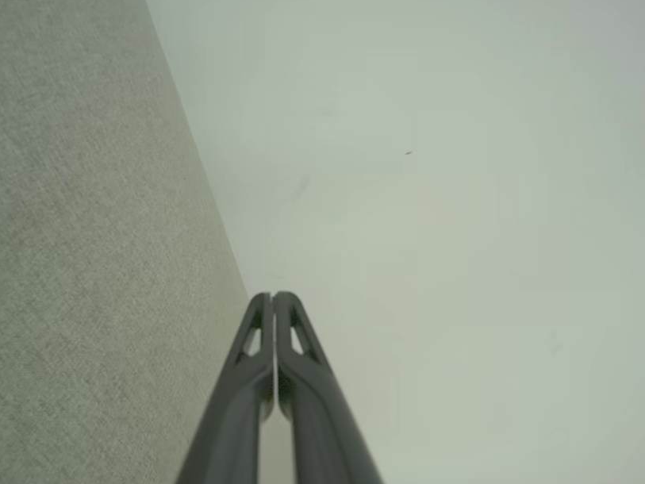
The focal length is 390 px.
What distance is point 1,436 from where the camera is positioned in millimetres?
115

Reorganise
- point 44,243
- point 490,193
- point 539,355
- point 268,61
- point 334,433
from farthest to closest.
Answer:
point 539,355, point 490,193, point 268,61, point 44,243, point 334,433

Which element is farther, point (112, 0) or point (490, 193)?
point (490, 193)

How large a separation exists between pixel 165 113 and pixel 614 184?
61.7 cm

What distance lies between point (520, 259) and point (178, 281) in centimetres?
58.5

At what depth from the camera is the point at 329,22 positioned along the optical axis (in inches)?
19.61

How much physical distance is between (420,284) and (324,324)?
0.190 meters

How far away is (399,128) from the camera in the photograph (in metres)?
0.569

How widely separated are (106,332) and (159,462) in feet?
0.279

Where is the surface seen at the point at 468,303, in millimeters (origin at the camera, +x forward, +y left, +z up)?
(719, -250, -107)

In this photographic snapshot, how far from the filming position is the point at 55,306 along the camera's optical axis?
146 millimetres

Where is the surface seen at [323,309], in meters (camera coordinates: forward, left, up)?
(0.735, 0.001, -0.125)

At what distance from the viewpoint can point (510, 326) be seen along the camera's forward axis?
739 mm

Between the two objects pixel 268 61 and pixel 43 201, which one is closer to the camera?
pixel 43 201

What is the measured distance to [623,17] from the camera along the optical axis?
498mm

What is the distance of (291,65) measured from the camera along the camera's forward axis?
0.520 meters

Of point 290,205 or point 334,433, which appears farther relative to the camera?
point 290,205

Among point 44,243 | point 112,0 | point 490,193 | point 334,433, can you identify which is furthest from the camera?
point 490,193

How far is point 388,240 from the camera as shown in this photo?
2.171 feet

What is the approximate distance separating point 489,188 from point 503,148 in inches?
2.37

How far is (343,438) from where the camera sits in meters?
0.063

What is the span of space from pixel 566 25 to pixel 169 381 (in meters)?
0.591

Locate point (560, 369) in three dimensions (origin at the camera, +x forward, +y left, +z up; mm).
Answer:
(774, -436, -236)
